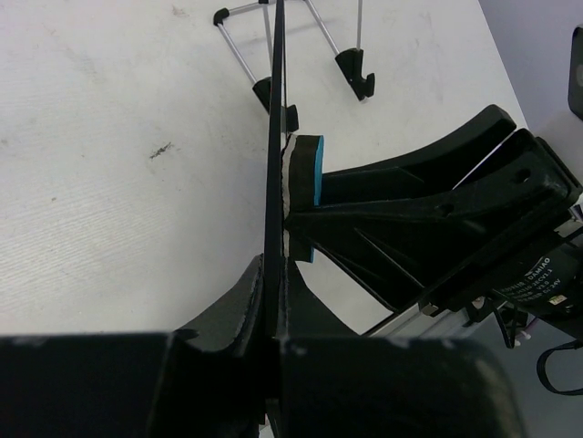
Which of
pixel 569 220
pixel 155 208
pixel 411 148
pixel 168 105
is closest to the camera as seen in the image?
pixel 569 220

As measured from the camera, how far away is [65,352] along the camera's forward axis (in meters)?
0.03

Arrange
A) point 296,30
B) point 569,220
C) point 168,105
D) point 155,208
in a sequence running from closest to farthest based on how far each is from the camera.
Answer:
1. point 569,220
2. point 155,208
3. point 168,105
4. point 296,30

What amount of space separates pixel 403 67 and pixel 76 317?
558 mm

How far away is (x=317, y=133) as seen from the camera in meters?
0.47

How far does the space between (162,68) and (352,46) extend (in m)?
0.29

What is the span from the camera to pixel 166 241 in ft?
1.19

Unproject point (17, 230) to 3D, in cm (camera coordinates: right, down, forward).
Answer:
(-23.7, 0.6, 30.8)

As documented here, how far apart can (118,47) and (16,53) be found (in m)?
0.09

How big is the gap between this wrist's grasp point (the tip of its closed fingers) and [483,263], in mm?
104

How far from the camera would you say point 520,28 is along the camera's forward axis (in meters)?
0.71

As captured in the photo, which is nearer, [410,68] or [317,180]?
[317,180]

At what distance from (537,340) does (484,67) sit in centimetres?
50.7

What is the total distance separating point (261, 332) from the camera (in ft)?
0.29

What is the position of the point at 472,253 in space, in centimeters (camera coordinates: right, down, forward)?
(8.7, 1.4, 17.0)

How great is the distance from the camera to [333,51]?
508 millimetres

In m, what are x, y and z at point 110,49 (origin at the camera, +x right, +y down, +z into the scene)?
(-0.186, -0.180, 0.369)

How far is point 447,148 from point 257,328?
16.2 centimetres

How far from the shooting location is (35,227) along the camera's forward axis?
315 millimetres

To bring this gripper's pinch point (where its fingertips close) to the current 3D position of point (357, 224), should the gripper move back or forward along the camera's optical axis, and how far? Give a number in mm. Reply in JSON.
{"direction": "forward", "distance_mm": 37}

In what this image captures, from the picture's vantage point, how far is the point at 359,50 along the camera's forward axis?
48.5 centimetres

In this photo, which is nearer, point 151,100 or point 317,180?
point 317,180

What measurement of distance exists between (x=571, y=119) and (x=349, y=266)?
12.6 centimetres

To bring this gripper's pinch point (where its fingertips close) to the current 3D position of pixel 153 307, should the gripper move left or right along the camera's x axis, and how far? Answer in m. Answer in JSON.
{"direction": "left", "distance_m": 0.128}

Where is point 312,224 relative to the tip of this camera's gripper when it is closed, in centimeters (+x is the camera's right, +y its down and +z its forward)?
(1.7, -1.6, 4.4)

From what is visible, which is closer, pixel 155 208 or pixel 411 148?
pixel 155 208

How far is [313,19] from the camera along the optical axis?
1.647ft
